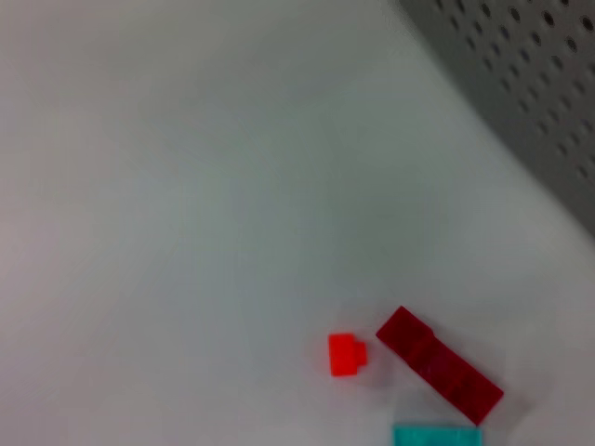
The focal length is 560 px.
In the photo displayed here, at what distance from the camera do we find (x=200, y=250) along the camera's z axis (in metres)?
0.24

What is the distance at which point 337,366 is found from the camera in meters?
0.22

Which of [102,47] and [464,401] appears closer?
[464,401]

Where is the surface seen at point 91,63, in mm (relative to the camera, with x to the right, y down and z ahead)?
(-98, -75, 262)

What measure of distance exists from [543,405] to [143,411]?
0.511 feet

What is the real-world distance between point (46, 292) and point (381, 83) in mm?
171

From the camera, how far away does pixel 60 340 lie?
0.23m

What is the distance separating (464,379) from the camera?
0.722ft

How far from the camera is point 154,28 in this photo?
0.869 ft

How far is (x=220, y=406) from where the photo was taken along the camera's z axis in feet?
0.74

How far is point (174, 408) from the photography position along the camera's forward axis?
8.88 inches

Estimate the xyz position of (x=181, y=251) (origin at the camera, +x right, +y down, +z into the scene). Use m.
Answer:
(-0.052, 0.011, 0.240)

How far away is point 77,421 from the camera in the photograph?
0.742 feet

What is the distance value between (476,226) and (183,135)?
0.437ft

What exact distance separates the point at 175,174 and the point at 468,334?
14.1 centimetres

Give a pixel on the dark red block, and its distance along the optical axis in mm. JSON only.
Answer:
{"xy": [439, 367], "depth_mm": 222}

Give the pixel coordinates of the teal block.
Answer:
(437,435)
